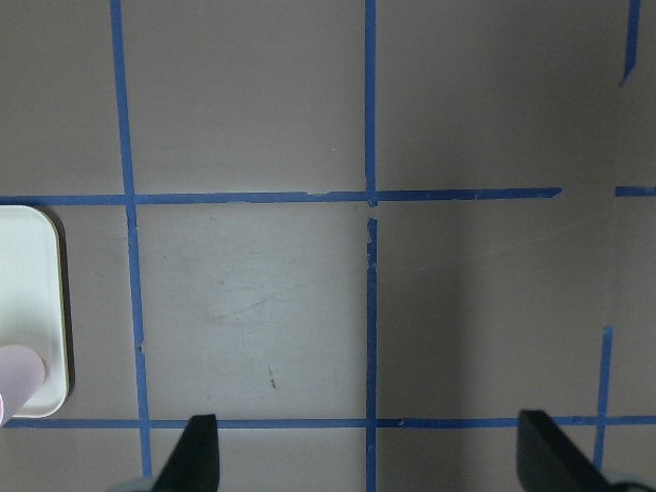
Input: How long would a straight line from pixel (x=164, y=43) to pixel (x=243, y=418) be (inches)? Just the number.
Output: 15.2
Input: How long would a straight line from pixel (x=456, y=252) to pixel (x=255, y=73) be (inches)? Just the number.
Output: 10.3
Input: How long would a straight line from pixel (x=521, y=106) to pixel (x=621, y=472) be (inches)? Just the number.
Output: 15.8
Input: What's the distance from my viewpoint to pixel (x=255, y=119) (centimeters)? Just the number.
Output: 47.4
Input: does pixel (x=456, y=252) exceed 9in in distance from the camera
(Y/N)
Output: Y.
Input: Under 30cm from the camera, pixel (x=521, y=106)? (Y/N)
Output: N.
